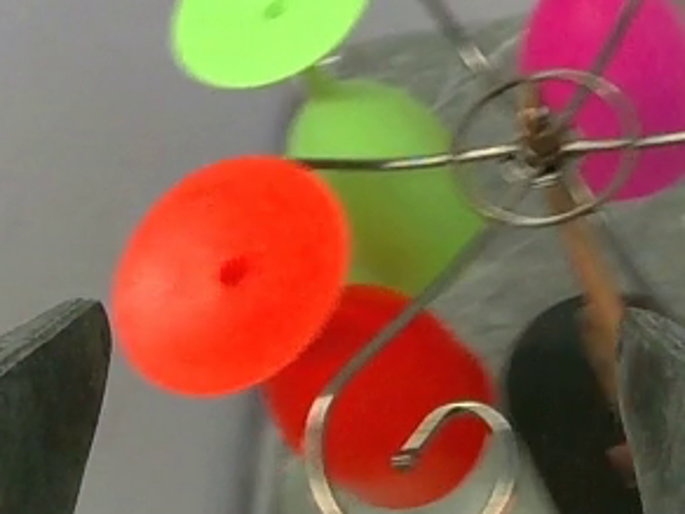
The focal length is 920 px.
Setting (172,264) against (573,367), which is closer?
(172,264)

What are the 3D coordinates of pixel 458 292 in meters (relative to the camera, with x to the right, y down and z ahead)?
(0.080, 0.024, 0.629)

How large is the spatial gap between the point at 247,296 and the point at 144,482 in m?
0.296

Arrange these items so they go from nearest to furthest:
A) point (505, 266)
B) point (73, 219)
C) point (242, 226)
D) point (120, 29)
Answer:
point (242, 226) → point (73, 219) → point (120, 29) → point (505, 266)

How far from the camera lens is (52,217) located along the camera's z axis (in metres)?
0.468

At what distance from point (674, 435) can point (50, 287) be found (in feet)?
1.264

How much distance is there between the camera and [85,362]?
0.479 ft

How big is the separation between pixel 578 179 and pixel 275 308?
9.8 centimetres

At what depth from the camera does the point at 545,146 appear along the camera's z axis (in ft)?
0.879

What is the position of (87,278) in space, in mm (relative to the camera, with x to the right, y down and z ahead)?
(-134, 11, 490)

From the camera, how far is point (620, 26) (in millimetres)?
282

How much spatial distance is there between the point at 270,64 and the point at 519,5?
0.469 metres

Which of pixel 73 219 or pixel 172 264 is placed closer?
pixel 172 264

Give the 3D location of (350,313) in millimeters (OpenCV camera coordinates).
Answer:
(3, 21, 342)

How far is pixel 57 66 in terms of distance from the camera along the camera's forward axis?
48.2 centimetres

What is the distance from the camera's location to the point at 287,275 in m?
0.262

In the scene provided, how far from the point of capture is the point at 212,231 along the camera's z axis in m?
0.277

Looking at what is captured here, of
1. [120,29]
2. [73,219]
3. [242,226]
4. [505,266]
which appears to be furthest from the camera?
[505,266]

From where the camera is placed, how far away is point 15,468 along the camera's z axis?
11.7 centimetres

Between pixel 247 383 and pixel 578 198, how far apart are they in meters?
0.109

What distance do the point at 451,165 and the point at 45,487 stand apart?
18.4 centimetres

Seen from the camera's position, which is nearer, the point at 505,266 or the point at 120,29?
the point at 120,29

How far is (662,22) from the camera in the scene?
0.369 m
